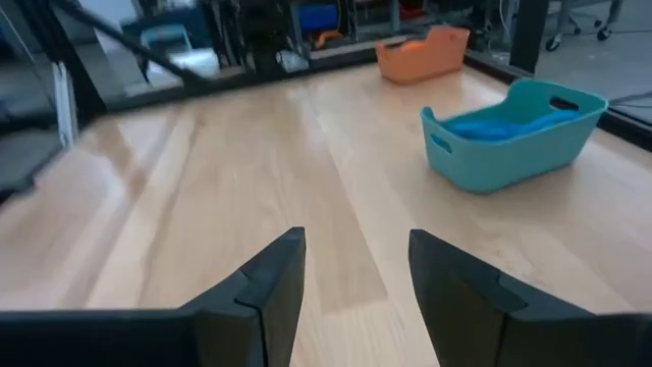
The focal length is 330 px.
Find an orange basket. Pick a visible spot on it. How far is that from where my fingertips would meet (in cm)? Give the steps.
Where the fingertips would meet: pixel (360, 241), depth ≈ 10.9 cm
Orange basket: pixel (420, 60), depth ≈ 55.9 cm
Ahead = object depth − fingertip depth = 55.9 − 10.9 = 45.0 cm
Right of the fingertips ≈ 14.5 cm
Down from the fingertips ≈ -22.9 cm
Total distance = √(ahead² + right² + down²) = √(45.0² + 14.5² + (-22.9)²) = 52.5 cm
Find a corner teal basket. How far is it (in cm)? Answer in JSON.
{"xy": [483, 166], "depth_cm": 28.4}
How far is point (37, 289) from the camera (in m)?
0.286
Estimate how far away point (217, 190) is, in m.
0.379
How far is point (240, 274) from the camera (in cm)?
7.1
